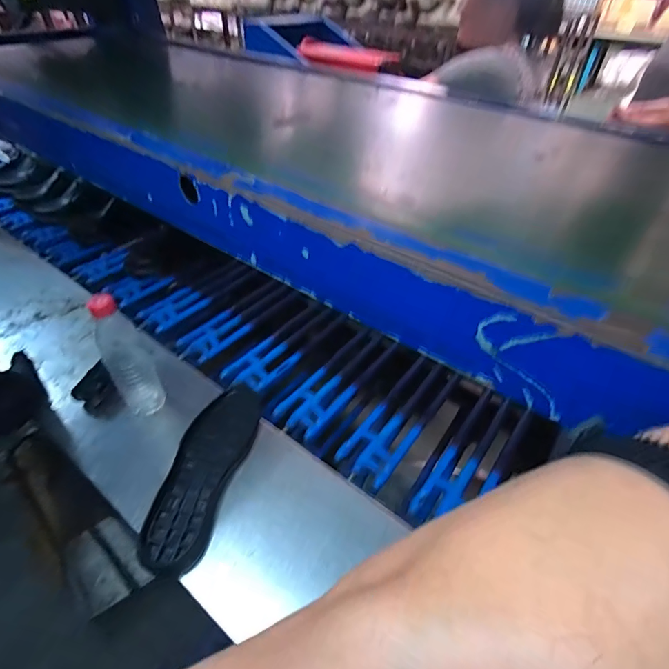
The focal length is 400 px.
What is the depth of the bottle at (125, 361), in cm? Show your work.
Opposite edges: (92, 295), (155, 413)
True span ≈ 20.5 cm
Span in pixels = sqrt((155 - 92)^2 + (413 - 295)^2) = 134 px
Depth = focal length * true span / span in pixels = 400 * 20.5 / 134 = 61.2 cm
